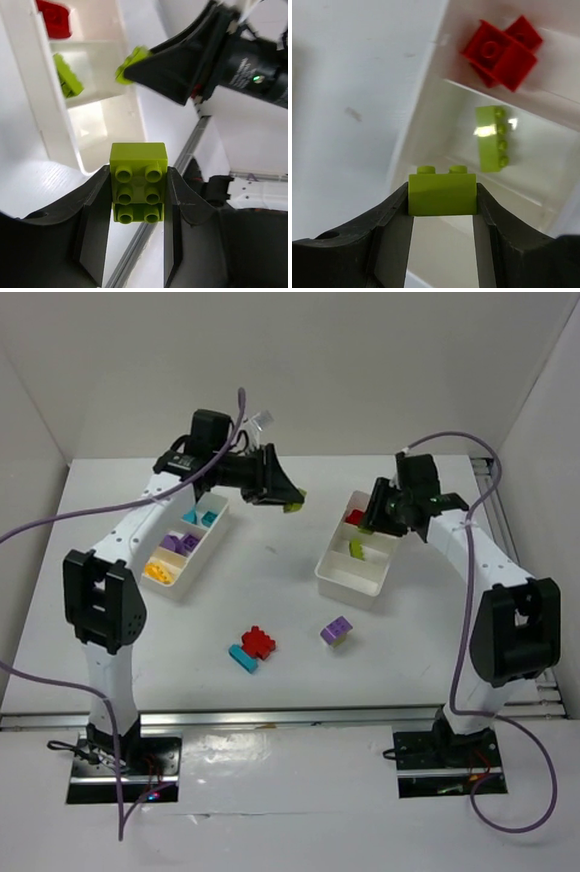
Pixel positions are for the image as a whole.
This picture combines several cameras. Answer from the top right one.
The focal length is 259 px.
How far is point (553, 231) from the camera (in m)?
0.18
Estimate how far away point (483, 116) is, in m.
0.24
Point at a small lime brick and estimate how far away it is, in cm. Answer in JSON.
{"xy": [442, 190], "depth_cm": 11.8}
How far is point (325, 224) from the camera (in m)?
0.41
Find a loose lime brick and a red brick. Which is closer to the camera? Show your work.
Loose lime brick: pixel (493, 140), depth ≈ 24.5 cm
Red brick: pixel (500, 52), depth ≈ 20.3 cm
Compare the depths: 20.3 < 24.5
Closer to the camera: red brick
